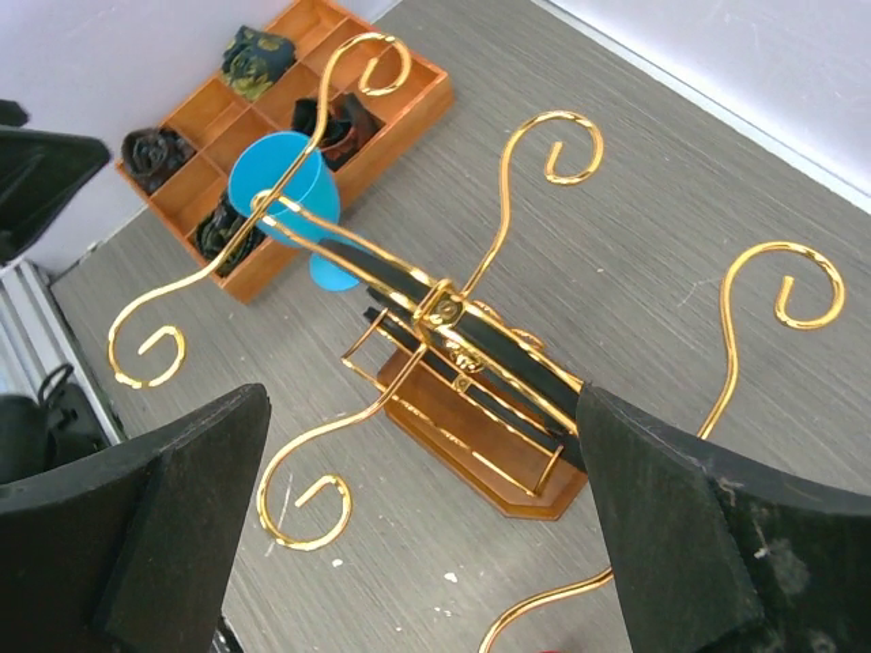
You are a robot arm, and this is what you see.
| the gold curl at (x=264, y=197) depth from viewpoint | 30.1 centimeters |
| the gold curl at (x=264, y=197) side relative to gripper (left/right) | Left |
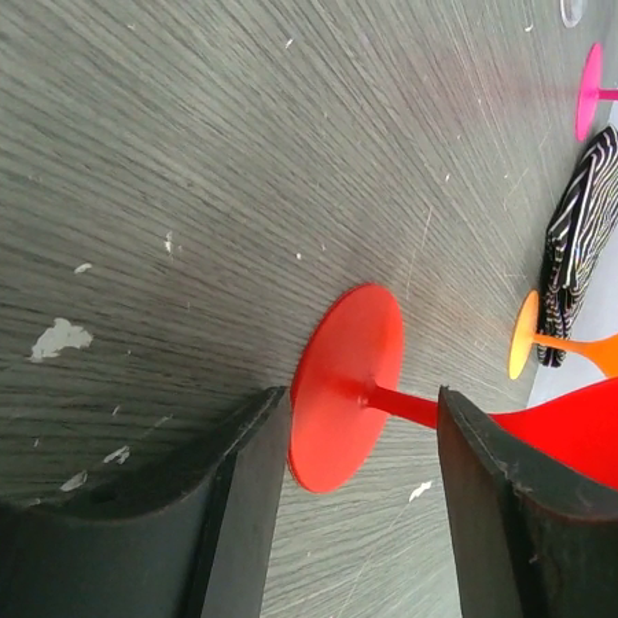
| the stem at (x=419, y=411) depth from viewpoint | 18.7 centimeters |
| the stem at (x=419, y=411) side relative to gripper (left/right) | Right |
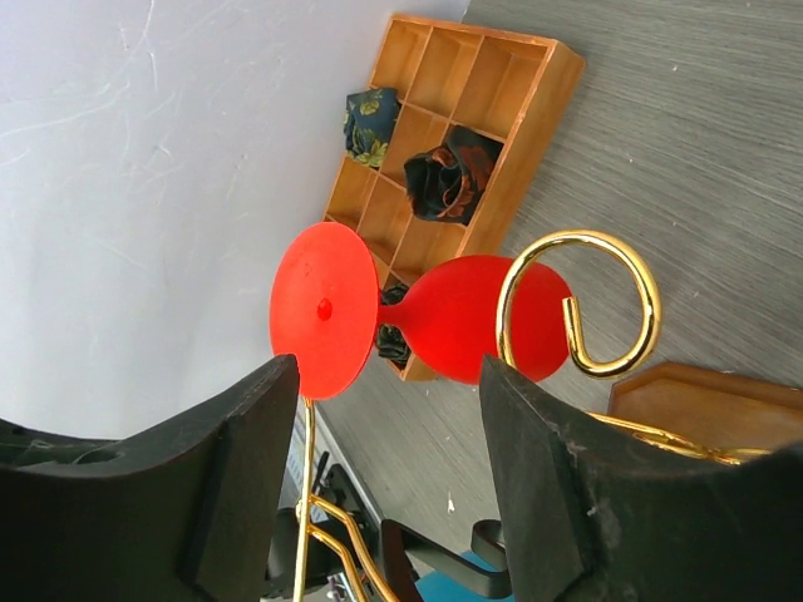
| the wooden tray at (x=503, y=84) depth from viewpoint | 49.8 centimeters |
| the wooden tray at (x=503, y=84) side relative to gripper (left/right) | Right |
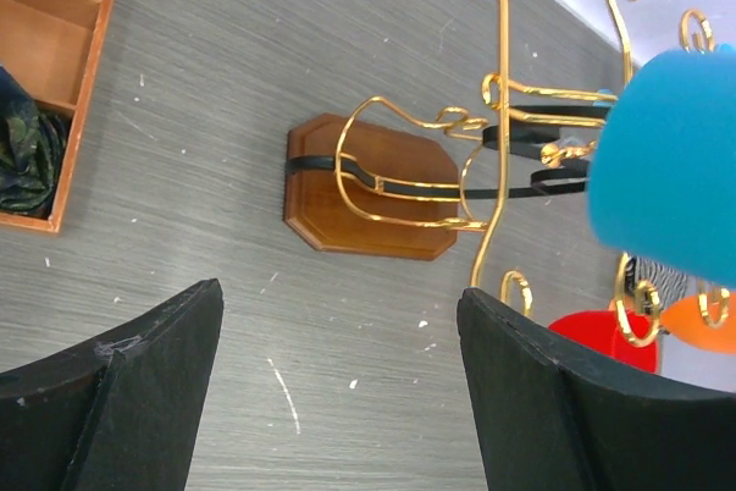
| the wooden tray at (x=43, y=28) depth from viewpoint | 36.4 centimeters |
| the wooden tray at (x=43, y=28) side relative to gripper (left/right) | Left |
